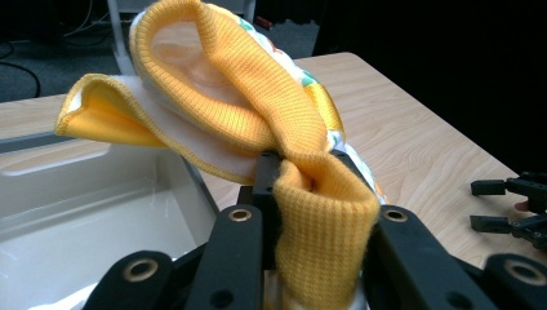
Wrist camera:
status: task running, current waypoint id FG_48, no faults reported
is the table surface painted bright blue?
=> no, it isn't
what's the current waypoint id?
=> the current waypoint id is FG_48.
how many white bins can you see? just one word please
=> one
How far is the spot at (355, 186) located from the bin near (97, 194)?
=> ~29.5cm.
Checking: how far is the bin near (97, 194) from my camera right now?
=> ~28.7cm.
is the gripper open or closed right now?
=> it's closed on the thing it's holding.
